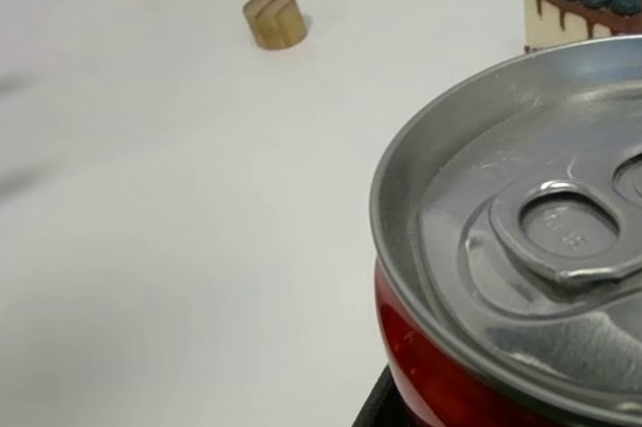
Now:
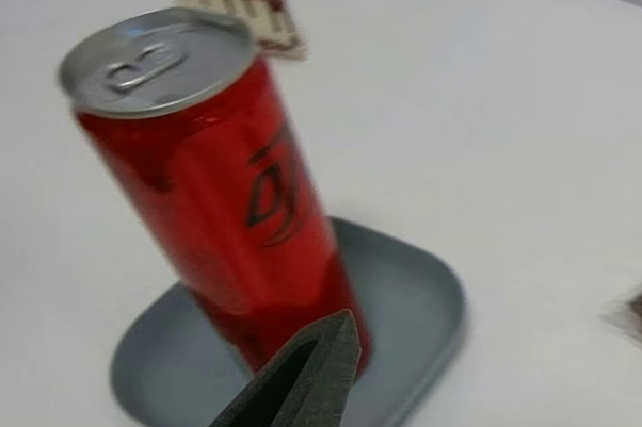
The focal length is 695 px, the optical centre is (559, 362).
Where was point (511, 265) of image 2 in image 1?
out of view
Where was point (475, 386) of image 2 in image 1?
out of view
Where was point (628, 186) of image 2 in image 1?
out of view
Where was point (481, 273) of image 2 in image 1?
out of view
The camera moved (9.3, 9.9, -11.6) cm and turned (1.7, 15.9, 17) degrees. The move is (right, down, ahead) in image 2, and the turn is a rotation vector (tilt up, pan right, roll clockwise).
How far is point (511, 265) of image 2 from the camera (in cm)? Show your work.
Same point in image 1: out of view, so can't triangulate
Estimated depth ≈ 36.2 cm
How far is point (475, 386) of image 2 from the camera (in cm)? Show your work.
Same point in image 1: out of view, so can't triangulate
Estimated depth ≈ 31.5 cm
